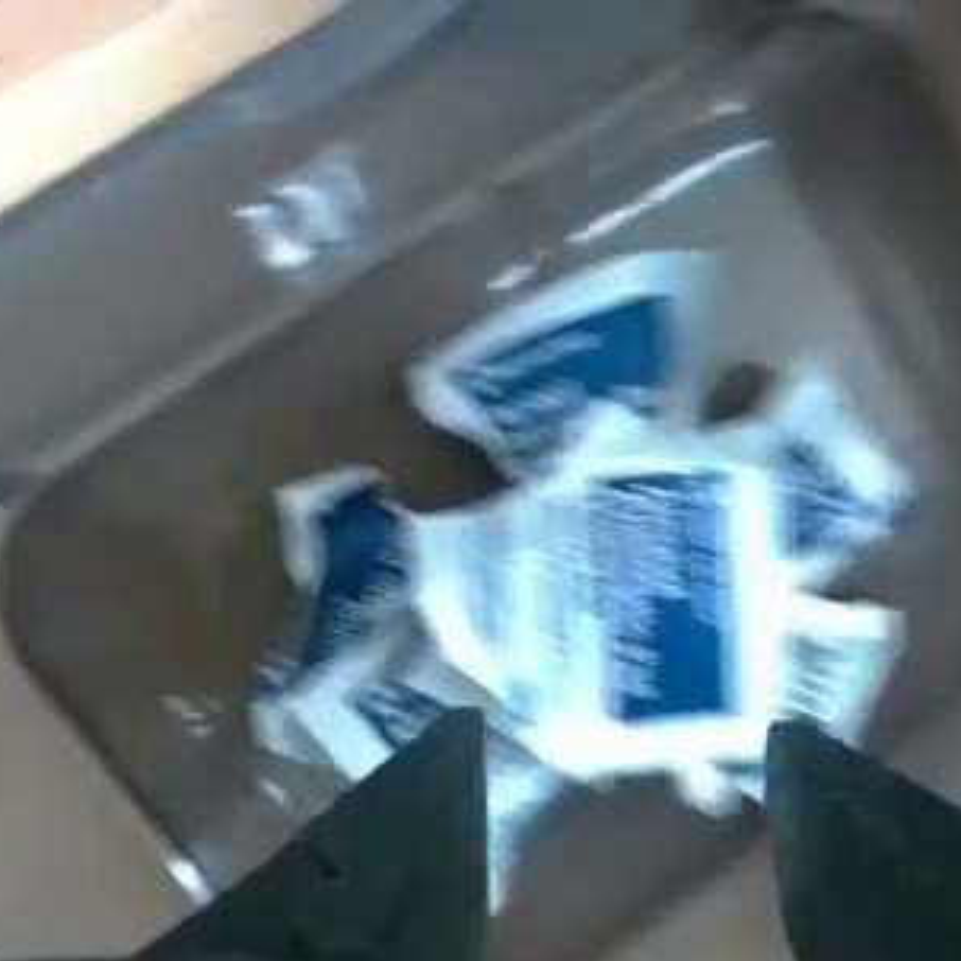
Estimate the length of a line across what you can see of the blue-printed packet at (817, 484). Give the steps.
Actual span ≈ 3.2 cm
Edges: (758, 411), (866, 545)
Span in pixels = √((866 - 758)² + (545 - 411)²) = 172 px
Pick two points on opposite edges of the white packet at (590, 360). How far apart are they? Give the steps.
Actual span ≈ 4.9 cm
Edges: (430, 419), (705, 319)
Span in pixels = √((705 - 430)² + (419 - 319)²) = 293 px
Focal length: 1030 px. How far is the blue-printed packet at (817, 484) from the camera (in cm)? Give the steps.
Distance = focal length · actual span / span in pixels = 1030 · 3.2 / 172 = 19.2 cm
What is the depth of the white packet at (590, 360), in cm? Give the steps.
Distance = focal length · actual span / span in pixels = 1030 · 4.9 / 293 = 17.2 cm
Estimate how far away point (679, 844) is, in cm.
18.8
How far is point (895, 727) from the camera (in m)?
0.192
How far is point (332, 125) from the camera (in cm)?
15.7
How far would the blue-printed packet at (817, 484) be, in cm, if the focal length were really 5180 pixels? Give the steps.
Distance = focal length · actual span / span in pixels = 5180 · 3.2 / 172 = 96.4 cm
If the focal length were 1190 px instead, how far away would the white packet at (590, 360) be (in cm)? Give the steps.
Distance = focal length · actual span / span in pixels = 1190 · 4.9 / 293 = 19.9 cm
